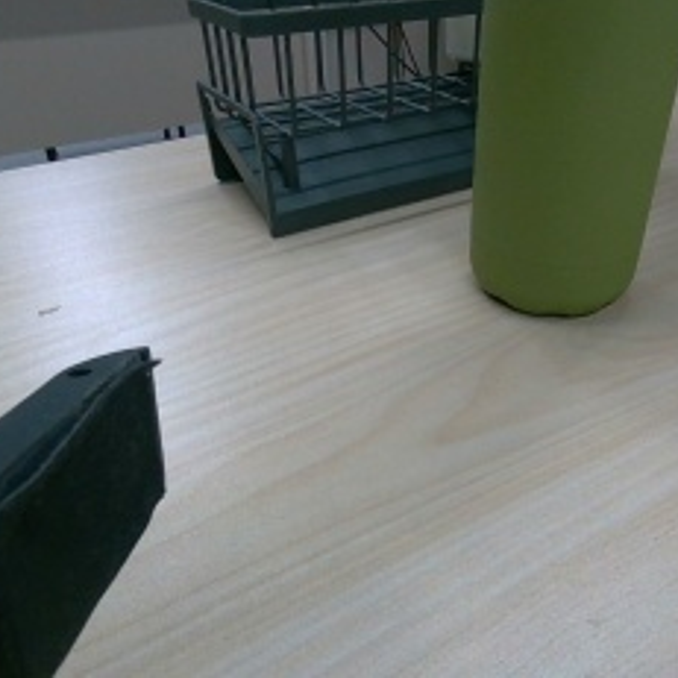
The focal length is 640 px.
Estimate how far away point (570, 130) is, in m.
0.213
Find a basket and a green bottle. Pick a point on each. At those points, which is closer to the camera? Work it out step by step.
Basket: pixel (341, 130), depth ≈ 37.8 cm
Green bottle: pixel (582, 30), depth ≈ 19.5 cm
Depths: 19.5 < 37.8
Answer: green bottle
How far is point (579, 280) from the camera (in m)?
0.245
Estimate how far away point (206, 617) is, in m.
0.151
